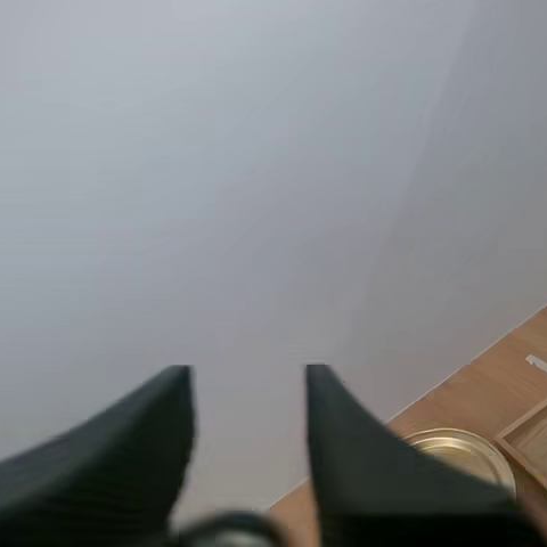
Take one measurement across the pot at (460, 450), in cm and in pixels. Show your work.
Actual span: about 11.0 cm
Edges: (424, 430), (513, 474)
Span in pixels = sqrt((513 - 424)^2 + (474 - 430)^2) = 99 px
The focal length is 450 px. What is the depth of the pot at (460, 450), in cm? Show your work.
Depth = focal length * actual span / span in pixels = 450 * 11.0 / 99 = 50.0 cm
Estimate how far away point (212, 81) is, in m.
0.461
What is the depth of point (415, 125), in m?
0.551
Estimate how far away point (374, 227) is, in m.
0.576
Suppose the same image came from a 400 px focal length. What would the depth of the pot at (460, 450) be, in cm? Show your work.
Depth = focal length * actual span / span in pixels = 400 * 11.0 / 99 = 44.4 cm
